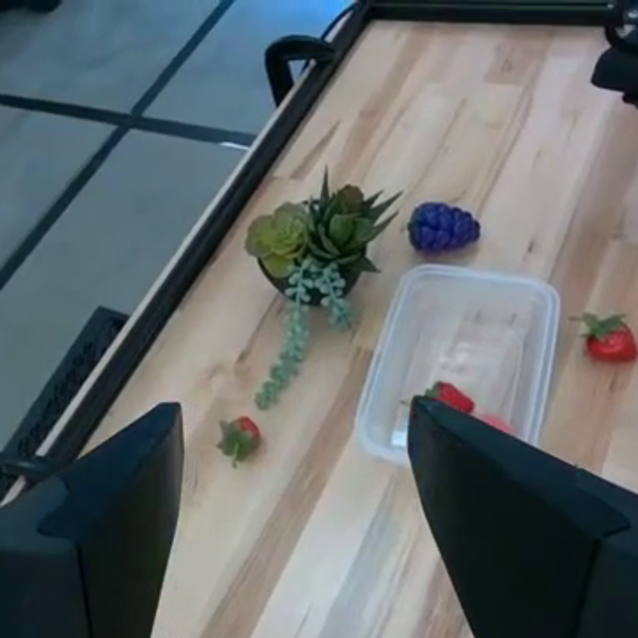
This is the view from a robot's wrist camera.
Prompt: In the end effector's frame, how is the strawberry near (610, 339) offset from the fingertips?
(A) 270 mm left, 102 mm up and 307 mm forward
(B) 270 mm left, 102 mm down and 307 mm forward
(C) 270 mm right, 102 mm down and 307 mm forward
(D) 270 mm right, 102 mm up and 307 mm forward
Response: (C)

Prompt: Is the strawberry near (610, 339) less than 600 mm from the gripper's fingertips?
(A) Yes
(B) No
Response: (A)

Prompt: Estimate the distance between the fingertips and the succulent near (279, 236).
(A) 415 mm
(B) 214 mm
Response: (A)

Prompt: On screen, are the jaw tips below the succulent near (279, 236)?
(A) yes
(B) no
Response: (A)

